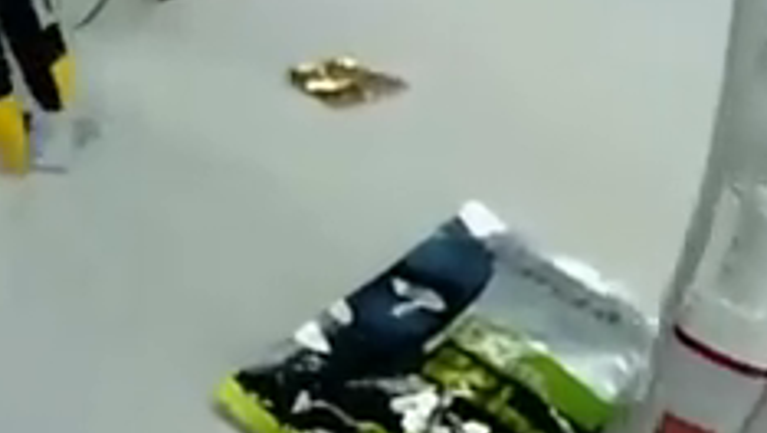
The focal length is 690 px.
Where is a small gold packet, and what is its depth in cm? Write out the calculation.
Position in the image: (339, 83)
Edge pixels: (293, 82), (404, 82)
Size in the image = 404 − 293 = 111 px
True size ≈ 7.6 cm
Distance from the camera = focal length × true size / size in the image = 690 × 7.6 / 111 = 47.2 cm
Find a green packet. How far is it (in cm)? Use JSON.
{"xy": [440, 405], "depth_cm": 23.5}
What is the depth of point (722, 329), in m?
0.140
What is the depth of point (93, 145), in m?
0.393
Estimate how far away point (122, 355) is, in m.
0.257
